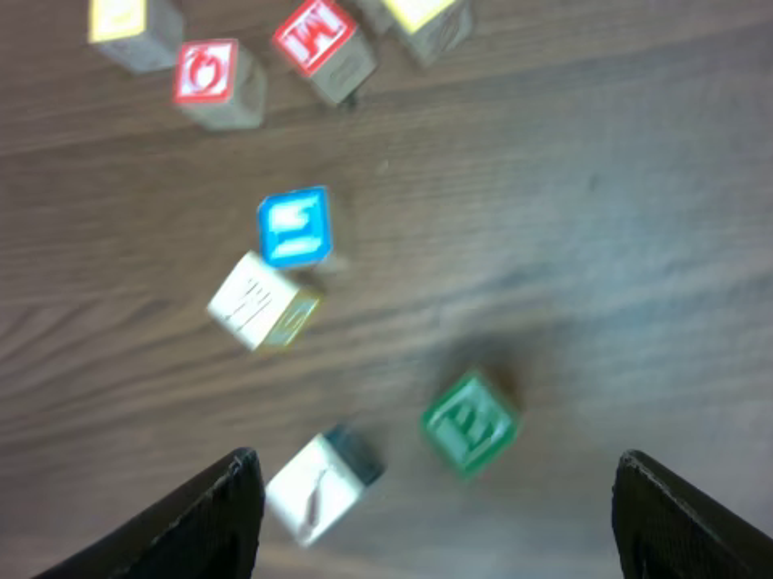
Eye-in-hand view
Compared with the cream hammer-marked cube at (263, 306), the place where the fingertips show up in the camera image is lower.
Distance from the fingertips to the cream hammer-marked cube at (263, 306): 148 millimeters.
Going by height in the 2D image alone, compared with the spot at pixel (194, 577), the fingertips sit higher.
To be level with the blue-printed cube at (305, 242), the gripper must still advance 136 millimeters.
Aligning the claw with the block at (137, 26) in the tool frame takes 145 millimeters to the left and 82 millimeters up.
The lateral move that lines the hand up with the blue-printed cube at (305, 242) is 56 millimeters to the left.
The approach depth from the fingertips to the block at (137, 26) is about 207 millimeters.
